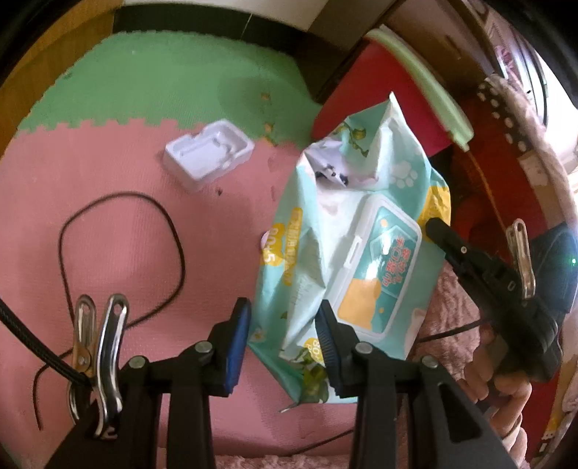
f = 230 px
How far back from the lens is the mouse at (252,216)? I can't tell, because I don't see any mouse.
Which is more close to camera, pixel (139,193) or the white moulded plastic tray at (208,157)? Pixel (139,193).
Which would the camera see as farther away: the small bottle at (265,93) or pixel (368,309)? There isn't a small bottle in this view.
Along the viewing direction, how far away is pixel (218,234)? 273 millimeters.
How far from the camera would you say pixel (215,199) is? 288 millimeters.
